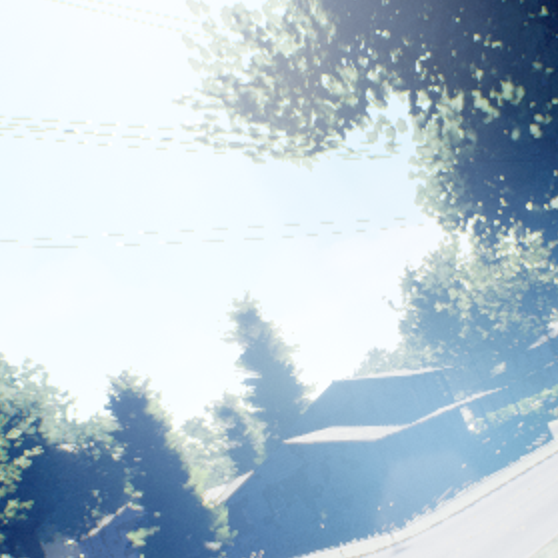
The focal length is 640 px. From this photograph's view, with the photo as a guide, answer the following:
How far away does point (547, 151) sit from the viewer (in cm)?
1510

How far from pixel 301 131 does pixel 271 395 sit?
58.9 m

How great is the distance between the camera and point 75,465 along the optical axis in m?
72.3

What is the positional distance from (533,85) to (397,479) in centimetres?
3542

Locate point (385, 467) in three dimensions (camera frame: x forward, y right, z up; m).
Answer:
(39.34, 6.89, -12.20)

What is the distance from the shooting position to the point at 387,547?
951 inches

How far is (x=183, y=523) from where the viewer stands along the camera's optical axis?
1708 inches

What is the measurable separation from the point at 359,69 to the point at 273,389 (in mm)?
60045

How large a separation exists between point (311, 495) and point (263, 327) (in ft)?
113

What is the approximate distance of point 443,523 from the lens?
24.4 metres

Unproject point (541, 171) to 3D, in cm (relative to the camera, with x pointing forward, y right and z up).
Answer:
(1498, 623, 247)

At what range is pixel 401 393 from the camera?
1882 inches

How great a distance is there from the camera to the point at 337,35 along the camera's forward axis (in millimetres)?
13515

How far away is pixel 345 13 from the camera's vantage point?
13.7m

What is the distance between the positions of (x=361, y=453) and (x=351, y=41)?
2984 cm

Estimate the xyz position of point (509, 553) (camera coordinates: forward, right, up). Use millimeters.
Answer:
(15356, 6074, -7236)

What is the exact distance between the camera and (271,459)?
41553 mm
